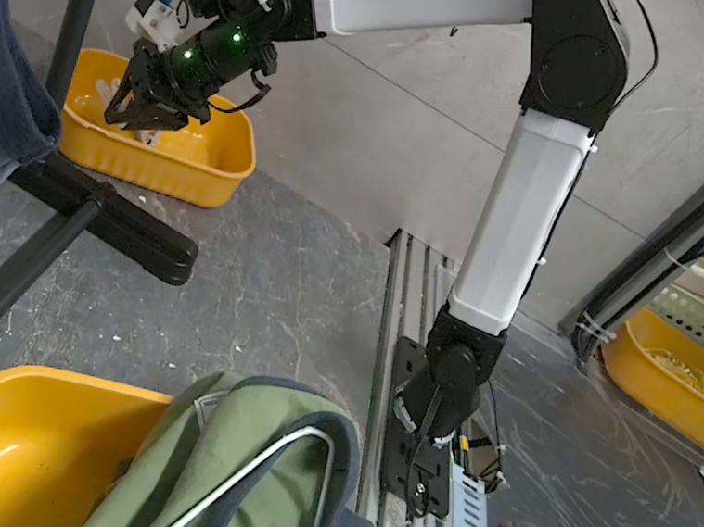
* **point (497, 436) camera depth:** 0.761 m
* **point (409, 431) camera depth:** 0.673 m
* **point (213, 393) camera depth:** 0.436 m
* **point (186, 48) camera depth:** 0.592 m
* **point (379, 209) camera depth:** 0.951 m
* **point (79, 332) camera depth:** 0.533 m
